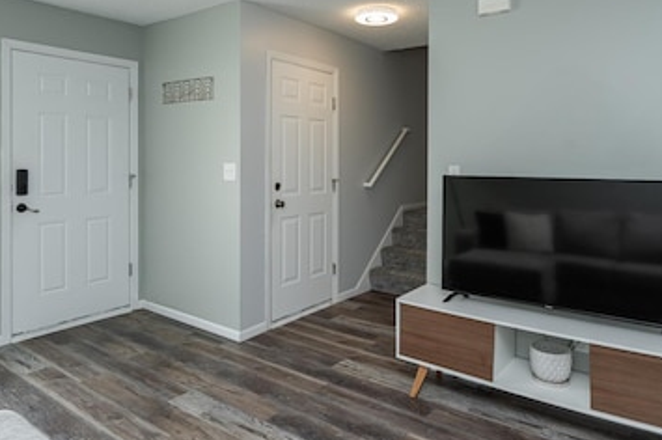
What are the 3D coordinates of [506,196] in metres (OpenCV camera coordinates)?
(0.93, -0.14, 2.68)

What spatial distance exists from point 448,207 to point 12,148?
3013 millimetres

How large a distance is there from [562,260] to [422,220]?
2.83m

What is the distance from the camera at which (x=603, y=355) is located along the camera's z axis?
2.33m

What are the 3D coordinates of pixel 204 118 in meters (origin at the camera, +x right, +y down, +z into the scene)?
(-0.98, -0.80, 3.76)

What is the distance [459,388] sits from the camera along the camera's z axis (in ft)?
9.82

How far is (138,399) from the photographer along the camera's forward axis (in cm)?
283

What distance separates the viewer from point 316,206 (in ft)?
14.3

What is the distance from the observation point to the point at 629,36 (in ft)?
8.23

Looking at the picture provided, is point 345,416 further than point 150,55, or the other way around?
point 150,55

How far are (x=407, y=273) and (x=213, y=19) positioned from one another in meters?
2.89

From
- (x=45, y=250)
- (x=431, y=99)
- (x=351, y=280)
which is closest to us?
(x=431, y=99)

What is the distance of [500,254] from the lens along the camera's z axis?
8.94ft

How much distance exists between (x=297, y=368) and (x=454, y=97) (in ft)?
6.41

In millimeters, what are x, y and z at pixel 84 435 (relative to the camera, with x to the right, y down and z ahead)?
(-1178, 1009, 2480)

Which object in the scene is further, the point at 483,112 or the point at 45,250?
the point at 45,250

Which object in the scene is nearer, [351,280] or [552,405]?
[552,405]

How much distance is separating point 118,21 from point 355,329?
125 inches

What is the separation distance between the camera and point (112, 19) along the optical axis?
3.92m

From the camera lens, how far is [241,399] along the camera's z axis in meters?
2.84

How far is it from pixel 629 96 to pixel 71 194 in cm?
380

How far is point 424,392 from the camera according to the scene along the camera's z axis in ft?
9.64

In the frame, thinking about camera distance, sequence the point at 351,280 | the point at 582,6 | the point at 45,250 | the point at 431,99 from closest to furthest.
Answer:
the point at 582,6 < the point at 431,99 < the point at 45,250 < the point at 351,280
